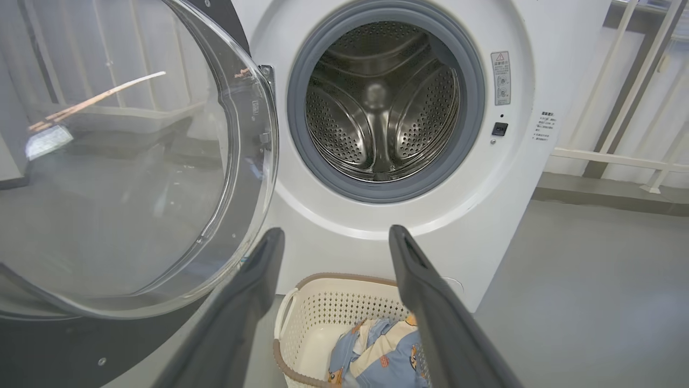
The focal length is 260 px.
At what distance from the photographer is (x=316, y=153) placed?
0.483 m

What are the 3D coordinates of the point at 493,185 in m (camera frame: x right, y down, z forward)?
(0.269, -0.007, 0.473)

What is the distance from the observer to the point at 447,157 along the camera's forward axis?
0.470m

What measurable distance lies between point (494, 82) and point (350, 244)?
38.7 cm

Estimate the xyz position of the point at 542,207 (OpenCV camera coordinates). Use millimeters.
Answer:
(915, 82, 1198)

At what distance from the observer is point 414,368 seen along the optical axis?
431 millimetres

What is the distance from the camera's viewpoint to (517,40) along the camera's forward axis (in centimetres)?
37.5

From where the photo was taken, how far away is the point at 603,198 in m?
1.250

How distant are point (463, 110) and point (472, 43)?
10.1 cm

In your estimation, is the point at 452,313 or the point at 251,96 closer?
the point at 452,313

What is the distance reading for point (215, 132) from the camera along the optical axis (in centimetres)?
33.6

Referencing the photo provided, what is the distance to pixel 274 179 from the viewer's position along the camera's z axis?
32.6 centimetres

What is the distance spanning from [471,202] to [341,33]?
0.368 meters

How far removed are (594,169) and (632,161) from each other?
0.175 m

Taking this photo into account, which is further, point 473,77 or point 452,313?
point 473,77

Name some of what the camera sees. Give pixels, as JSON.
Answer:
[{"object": "door", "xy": [124, 162]}]

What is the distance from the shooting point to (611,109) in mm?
1182
